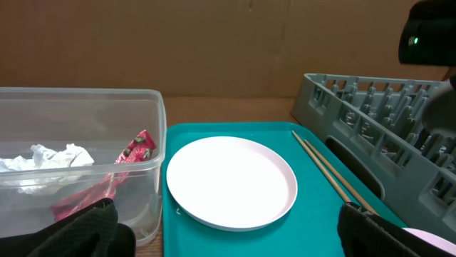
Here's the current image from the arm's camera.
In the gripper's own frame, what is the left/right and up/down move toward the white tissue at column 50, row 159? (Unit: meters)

0.225 m to the left; 0.089 m down.

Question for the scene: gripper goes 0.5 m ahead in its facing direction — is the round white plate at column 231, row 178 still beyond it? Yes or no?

No.

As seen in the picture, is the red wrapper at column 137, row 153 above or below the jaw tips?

Above.

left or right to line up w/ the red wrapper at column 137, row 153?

Left.

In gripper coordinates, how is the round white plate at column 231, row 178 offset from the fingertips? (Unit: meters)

0.005 m to the right; 0.147 m down; 0.208 m forward.

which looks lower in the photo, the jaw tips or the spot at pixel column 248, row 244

The spot at pixel column 248, row 244.

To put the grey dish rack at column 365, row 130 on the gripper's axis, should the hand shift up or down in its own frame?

Down.

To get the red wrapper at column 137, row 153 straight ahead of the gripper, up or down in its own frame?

Down.

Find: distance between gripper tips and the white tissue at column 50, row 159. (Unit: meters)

0.296 m.

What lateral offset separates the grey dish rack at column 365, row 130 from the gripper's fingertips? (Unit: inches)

9.0 in to the right.

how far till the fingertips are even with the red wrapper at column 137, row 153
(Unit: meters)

0.177 m.

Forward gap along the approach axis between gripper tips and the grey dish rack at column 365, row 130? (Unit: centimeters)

27.7 cm.

